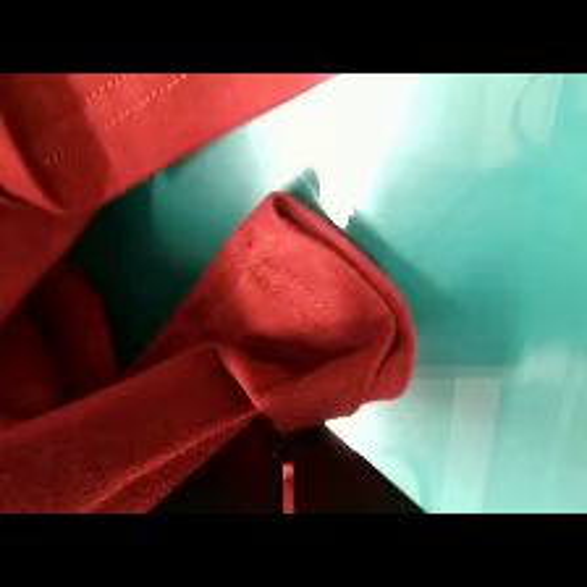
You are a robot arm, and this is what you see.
Between the surface at <486, 480> and the surface at <370, 203>, the object deeper in the scene is the surface at <486, 480>.
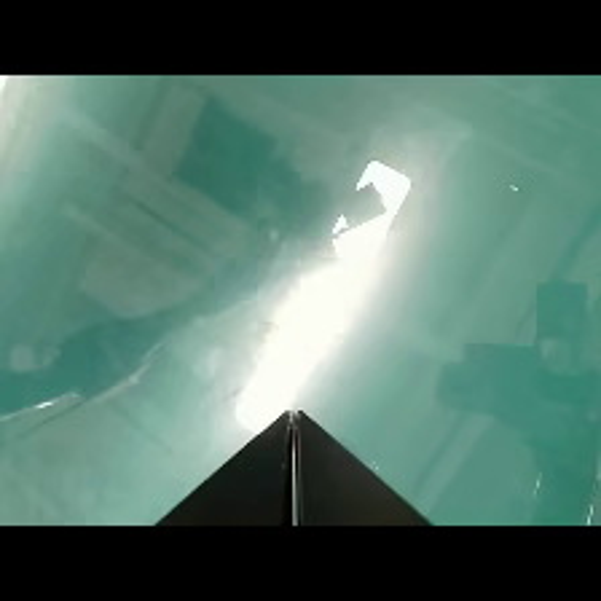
Between the surface at <570, 438> and the surface at <237, 183>, the object deeper in the scene is the surface at <237, 183>.
